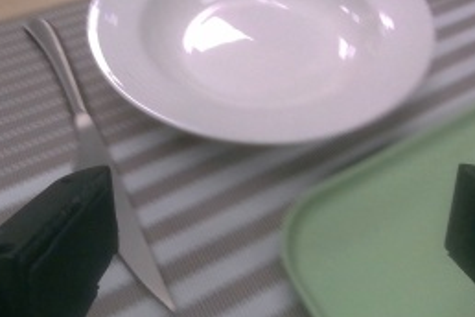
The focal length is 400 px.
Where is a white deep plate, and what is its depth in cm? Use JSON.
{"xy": [260, 34], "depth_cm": 27.7}
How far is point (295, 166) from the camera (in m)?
0.224
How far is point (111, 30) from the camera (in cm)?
23.8
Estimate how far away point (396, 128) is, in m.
0.240
